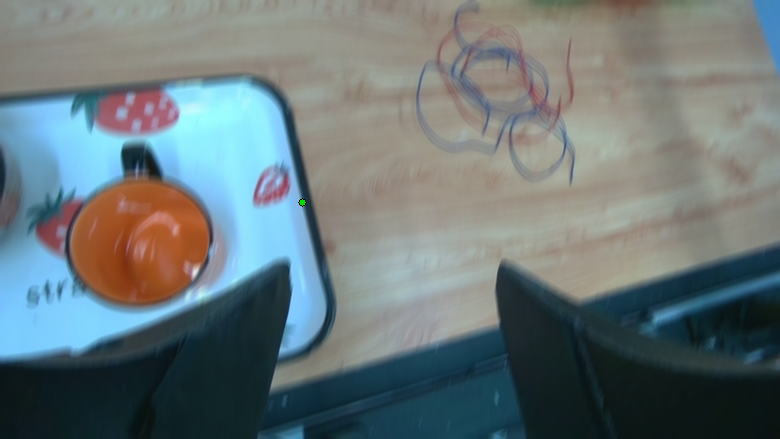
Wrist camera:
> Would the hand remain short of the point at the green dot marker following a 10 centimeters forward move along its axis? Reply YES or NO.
YES.
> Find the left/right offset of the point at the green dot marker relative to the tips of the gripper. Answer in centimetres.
Left: 9.0 centimeters.
